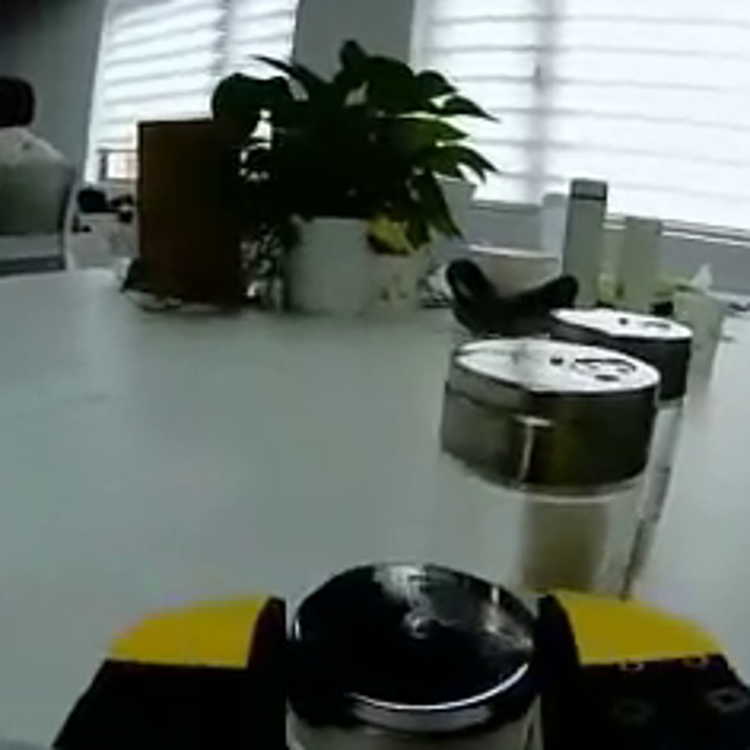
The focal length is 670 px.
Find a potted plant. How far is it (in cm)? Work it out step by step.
Position in the image: (351, 147)
Endpoints: (239, 203), (467, 146)
Size in pixels = √((467 - 239)² + (203 - 146)²) = 235 px
Real size ≈ 30.5 cm
Distance from the camera = focal length · real size / size in pixels = 670 · 30.5 / 235 = 87.0 cm
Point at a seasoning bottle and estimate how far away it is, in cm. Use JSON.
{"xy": [548, 424], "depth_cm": 13.8}
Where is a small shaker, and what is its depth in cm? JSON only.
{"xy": [408, 662], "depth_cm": 10.3}
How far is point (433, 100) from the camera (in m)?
0.872
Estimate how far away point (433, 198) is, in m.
0.907
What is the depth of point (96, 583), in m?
0.229
